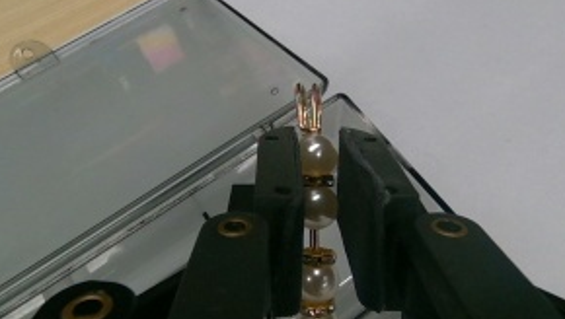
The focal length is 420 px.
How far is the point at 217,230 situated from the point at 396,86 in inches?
5.74

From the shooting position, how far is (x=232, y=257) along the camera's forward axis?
0.221 feet

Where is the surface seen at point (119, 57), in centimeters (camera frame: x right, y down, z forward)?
(-7.9, -5.0, 20.7)

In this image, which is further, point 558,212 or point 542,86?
point 542,86

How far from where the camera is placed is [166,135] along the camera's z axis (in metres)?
0.19

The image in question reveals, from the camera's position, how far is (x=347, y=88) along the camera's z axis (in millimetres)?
197

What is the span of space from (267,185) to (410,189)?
0.094 feet

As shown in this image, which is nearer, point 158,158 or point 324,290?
point 324,290

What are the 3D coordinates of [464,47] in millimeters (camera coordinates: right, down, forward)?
(89, -55, 204)

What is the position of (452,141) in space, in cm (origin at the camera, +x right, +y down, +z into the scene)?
(7.5, -0.8, 18.4)

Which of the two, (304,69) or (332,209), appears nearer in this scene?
(332,209)

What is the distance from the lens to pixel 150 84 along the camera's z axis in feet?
0.66

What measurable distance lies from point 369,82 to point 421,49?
33 mm

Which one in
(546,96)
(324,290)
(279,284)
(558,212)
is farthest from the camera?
(546,96)

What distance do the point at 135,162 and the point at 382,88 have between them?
0.380 feet

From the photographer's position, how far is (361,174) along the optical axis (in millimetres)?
93

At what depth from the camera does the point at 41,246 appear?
0.17 m

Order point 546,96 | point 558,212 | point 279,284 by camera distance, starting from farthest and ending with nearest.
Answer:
point 546,96, point 558,212, point 279,284

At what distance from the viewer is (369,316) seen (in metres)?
0.15

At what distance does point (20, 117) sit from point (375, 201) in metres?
0.18

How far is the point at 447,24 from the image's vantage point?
211 mm

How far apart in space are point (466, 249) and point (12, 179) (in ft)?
0.60

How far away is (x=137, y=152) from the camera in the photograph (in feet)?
0.61
